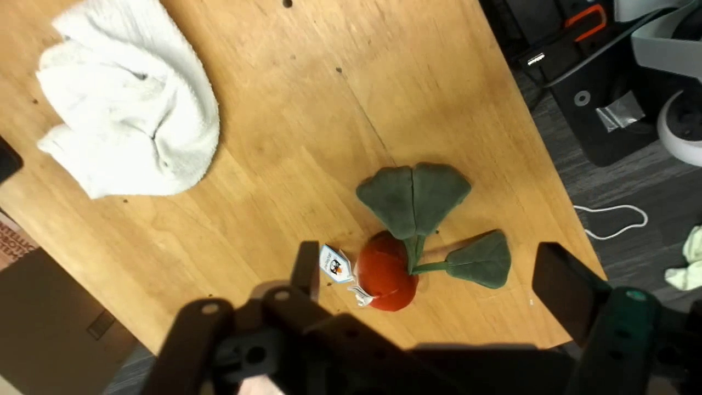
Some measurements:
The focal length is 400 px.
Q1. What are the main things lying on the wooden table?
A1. A white cloth and a red plush vegetable with green leaves

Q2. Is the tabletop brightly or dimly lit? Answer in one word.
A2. Brightly

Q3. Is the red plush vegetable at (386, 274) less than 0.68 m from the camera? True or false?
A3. True.

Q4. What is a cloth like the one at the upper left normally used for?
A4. Wiping or drying things

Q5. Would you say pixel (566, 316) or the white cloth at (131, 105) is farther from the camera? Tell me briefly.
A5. The white cloth at (131, 105) is the farther one.

